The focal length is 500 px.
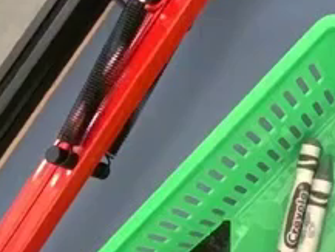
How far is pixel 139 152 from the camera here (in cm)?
26.5

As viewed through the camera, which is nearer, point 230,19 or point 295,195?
point 295,195

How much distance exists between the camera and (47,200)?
8.61 inches

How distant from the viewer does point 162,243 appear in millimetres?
205

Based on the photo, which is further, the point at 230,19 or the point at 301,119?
the point at 230,19

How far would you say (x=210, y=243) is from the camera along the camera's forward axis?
0.087 metres

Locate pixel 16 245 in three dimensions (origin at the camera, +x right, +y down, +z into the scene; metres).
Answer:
(-0.064, 0.051, 0.221)

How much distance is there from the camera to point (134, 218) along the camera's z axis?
0.190 meters

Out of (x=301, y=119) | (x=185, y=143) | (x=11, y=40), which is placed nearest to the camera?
(x=301, y=119)

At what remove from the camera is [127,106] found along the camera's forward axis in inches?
8.56

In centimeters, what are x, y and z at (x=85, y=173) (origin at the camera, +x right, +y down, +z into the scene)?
(-3.4, 2.1, 21.8)

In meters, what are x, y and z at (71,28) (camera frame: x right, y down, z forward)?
(-0.051, -0.053, 0.285)

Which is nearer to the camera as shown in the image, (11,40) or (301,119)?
(301,119)

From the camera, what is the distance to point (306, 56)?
0.594 ft

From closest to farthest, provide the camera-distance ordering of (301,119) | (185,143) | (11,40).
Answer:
1. (301,119)
2. (185,143)
3. (11,40)

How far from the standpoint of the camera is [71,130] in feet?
0.703

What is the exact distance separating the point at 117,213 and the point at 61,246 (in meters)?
0.038

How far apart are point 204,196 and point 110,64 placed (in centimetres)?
6.8

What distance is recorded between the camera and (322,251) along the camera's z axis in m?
0.211

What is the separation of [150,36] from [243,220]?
0.301 feet

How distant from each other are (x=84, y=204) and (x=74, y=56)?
0.272 feet

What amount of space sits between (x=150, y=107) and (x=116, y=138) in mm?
48

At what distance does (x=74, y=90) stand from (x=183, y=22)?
0.307 ft
